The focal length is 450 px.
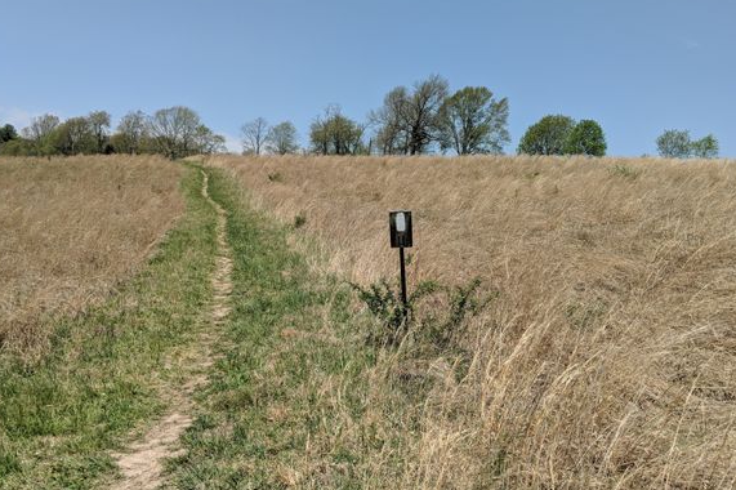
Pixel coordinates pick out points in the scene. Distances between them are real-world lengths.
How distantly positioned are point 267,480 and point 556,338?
227 cm

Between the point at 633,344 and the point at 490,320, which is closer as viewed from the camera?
the point at 633,344

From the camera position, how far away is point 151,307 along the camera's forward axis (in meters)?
5.71

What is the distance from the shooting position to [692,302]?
3732 millimetres

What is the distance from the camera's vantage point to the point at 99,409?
11.4ft

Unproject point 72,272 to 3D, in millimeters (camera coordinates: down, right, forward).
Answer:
(410, -4381, 6683)

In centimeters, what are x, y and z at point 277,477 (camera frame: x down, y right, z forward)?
(135, -52, 261)

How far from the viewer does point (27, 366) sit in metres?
4.07

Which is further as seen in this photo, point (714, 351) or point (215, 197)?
point (215, 197)

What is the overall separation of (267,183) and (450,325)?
1674 centimetres

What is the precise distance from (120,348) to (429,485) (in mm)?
3625

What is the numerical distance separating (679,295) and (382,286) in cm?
311

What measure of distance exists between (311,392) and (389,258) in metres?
3.22

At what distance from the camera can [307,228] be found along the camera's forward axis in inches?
397

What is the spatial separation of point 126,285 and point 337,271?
10.00 ft

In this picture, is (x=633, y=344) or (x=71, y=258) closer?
(x=633, y=344)

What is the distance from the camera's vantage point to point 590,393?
2.56 metres

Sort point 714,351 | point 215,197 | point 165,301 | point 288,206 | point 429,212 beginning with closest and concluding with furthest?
point 714,351 → point 165,301 → point 429,212 → point 288,206 → point 215,197

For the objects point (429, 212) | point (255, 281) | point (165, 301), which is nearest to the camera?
point (165, 301)

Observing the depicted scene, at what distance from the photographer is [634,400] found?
2604mm

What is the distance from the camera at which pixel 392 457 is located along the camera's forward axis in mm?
2625

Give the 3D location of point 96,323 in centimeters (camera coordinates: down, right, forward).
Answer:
(87, -304, 504)

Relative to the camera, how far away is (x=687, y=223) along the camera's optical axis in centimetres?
566
